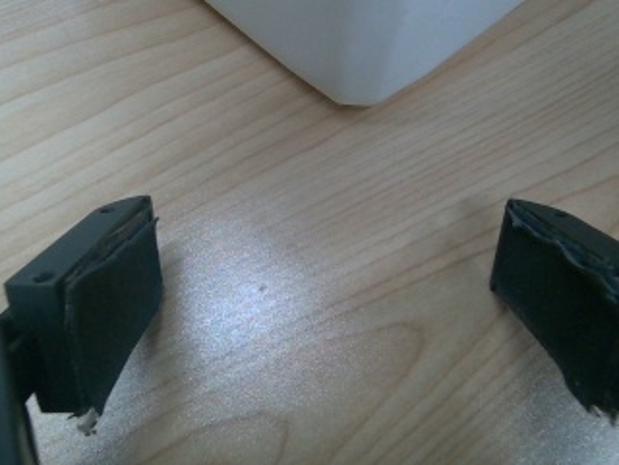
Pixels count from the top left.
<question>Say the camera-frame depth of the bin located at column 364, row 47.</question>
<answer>The bin located at column 364, row 47 sits about 10.2cm away.</answer>
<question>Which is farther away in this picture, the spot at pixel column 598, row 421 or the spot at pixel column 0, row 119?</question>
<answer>The spot at pixel column 0, row 119 sits farther back.</answer>
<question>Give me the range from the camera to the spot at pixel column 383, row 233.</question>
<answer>Approximately 10.9cm.</answer>
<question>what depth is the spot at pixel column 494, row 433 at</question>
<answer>The camera is 9.1cm from the spot at pixel column 494, row 433.</answer>
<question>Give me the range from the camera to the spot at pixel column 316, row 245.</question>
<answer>Estimated at 10.7cm.</answer>
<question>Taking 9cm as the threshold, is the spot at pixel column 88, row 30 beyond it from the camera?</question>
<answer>Yes</answer>
